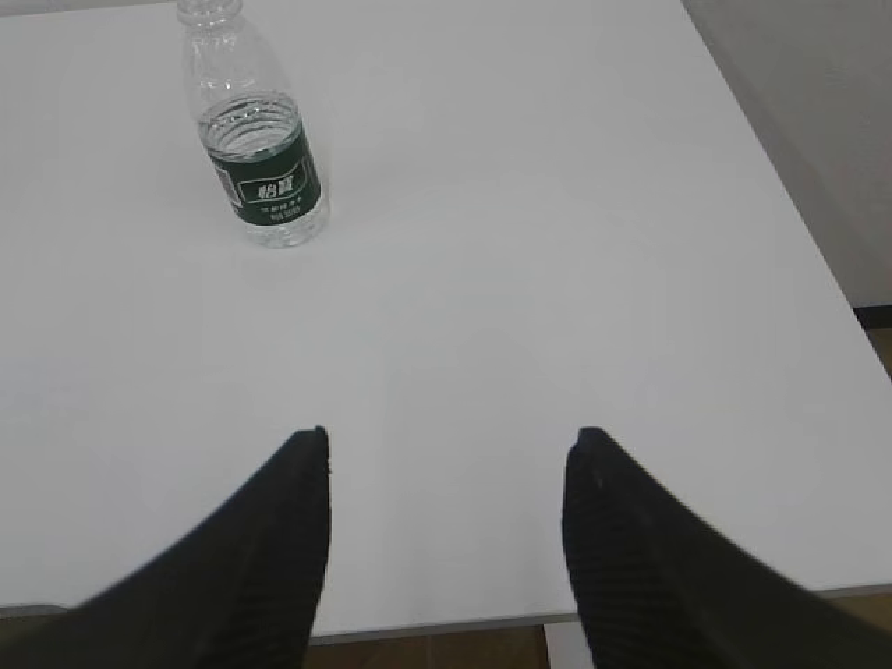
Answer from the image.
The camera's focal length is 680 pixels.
Measure the sideways offset of the bottle from the jaws. (in centimetres) Answer: Left: 10.9 cm.
If the gripper moves 20 cm in the direction it points, is it still short of the bottle, or not? Answer: Yes.
Please report the up or down distance, in the wrist camera image, between the gripper's pointing line and the bottle. (in centimetres) Answer: Up: 1.5 cm.
